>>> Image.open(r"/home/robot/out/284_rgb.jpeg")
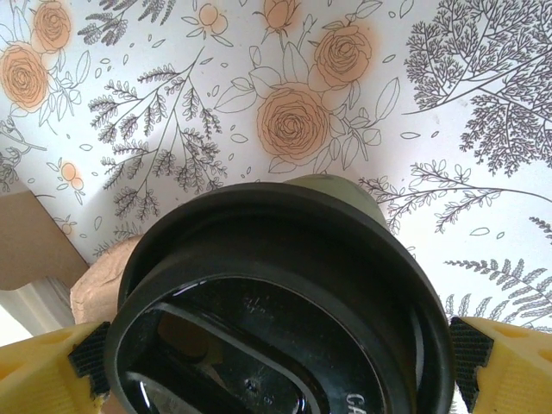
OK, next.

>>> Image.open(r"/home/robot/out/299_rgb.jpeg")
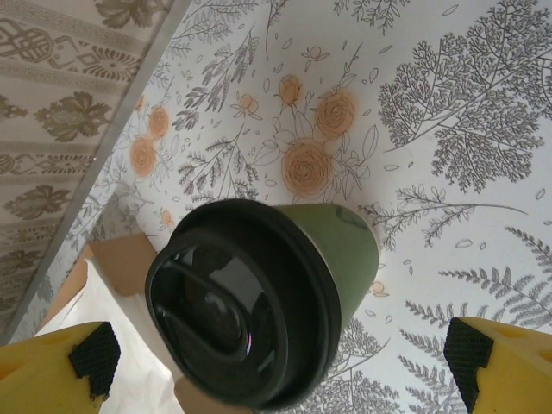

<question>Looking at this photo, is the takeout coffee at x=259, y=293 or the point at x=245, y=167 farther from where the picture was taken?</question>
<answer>The point at x=245, y=167.</answer>
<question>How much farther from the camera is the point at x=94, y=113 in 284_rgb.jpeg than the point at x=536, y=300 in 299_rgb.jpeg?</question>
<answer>3.5cm.</answer>
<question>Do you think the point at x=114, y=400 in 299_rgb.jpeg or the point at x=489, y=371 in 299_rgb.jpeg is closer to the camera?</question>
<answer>The point at x=489, y=371 in 299_rgb.jpeg.</answer>
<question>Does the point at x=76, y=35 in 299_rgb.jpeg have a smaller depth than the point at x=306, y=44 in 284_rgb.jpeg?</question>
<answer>No.</answer>
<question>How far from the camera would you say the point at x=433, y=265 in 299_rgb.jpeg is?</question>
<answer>19.9cm.</answer>
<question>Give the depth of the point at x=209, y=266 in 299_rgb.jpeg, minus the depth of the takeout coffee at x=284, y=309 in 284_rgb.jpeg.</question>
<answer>5.9cm.</answer>
